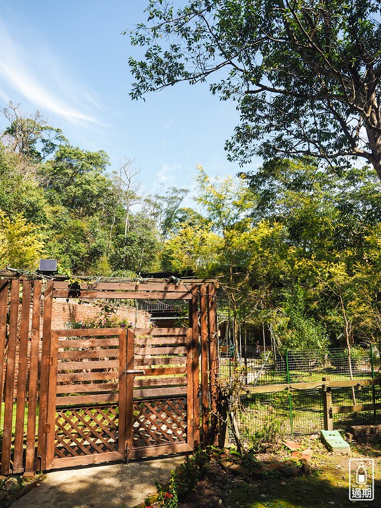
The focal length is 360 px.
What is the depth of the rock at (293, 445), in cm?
593.0
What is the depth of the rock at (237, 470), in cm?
504.3
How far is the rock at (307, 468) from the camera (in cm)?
514.1
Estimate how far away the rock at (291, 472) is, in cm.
509.4
